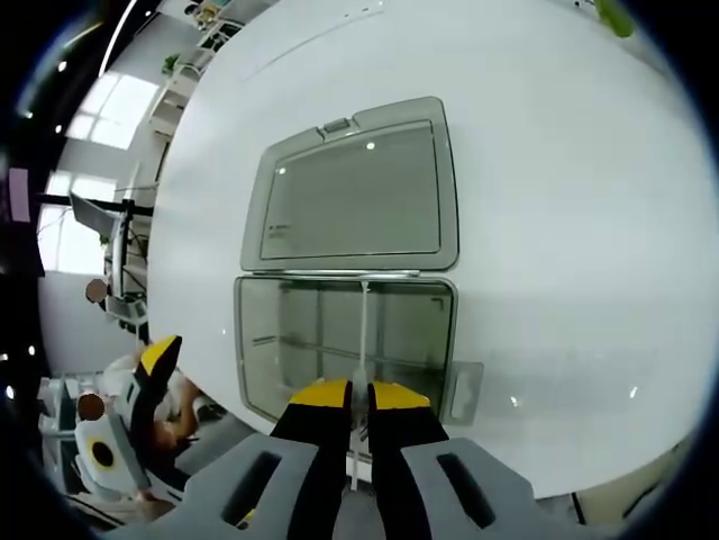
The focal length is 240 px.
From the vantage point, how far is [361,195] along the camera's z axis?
14.8 cm

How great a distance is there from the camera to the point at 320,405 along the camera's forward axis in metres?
0.081

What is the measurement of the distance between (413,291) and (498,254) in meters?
0.061

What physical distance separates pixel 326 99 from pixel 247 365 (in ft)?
0.890

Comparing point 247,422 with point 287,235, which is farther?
point 247,422

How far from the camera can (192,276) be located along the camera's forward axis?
0.312 m

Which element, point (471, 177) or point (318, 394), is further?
point (471, 177)

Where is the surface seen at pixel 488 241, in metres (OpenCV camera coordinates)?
(0.081, -0.022, 0.135)

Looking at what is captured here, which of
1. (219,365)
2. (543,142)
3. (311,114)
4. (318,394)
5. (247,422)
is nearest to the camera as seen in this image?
(318,394)

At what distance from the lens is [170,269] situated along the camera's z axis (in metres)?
0.378

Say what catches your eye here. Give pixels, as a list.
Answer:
- thin clear divider (362,331)
- clear plastic box (343,350)

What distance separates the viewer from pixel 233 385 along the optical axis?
256mm

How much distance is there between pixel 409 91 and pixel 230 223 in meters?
0.247

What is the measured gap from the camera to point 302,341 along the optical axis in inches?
7.77

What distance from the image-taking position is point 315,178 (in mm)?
168

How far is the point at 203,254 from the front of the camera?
29.4cm

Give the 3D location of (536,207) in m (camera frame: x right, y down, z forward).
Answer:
(0.114, -0.044, 0.118)

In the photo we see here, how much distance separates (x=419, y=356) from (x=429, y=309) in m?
0.032
